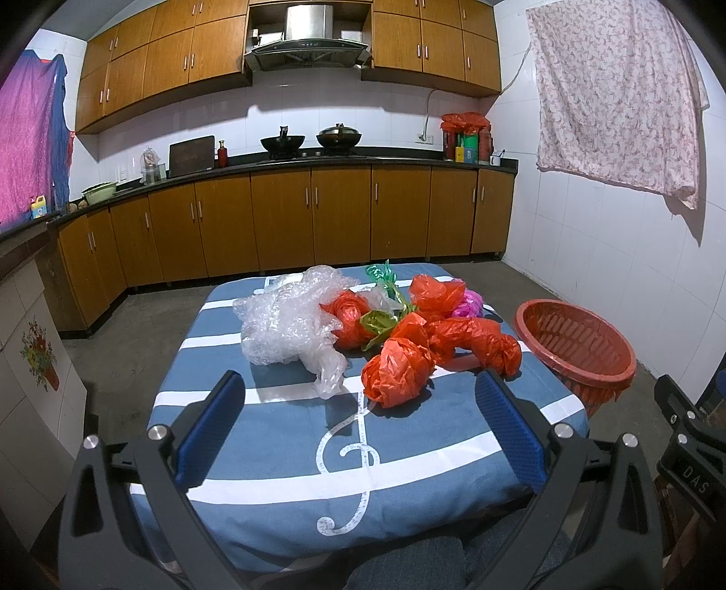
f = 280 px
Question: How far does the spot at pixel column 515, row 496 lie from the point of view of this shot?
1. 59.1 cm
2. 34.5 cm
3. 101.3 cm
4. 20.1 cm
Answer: 4.

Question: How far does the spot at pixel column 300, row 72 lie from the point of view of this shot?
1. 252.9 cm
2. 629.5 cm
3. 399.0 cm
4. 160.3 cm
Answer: 4.

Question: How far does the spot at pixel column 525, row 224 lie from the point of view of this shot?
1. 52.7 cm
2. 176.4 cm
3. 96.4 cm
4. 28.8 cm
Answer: 2.

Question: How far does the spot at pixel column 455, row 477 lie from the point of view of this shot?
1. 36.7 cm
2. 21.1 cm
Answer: 2.

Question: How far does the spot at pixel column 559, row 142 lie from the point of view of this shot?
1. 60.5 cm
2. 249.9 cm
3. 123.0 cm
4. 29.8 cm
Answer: 3.

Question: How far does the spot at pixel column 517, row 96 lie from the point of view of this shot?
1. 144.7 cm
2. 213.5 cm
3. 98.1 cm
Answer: 1.

